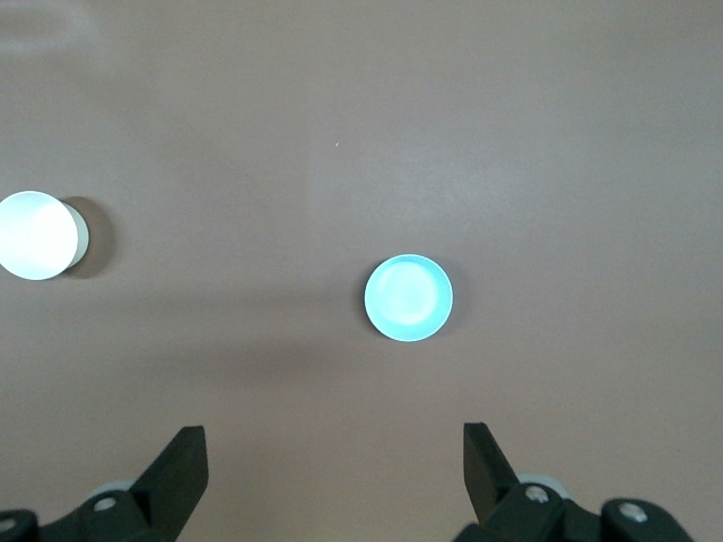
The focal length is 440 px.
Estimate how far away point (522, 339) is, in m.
0.645
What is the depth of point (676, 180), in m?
0.619
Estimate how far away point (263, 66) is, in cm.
60.9
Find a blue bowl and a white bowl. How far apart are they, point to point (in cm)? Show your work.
Blue bowl: at (408, 297), depth ≈ 63.5 cm
White bowl: at (37, 234), depth ≈ 61.0 cm
Difference in the image plane ≈ 53.1 cm
Depth difference = 63.5 − 61.0 = 2.5 cm
Straight-line distance = √(difference in the image plane² + depth difference²) = √(53.1² + 2.5²) = 53.2 cm
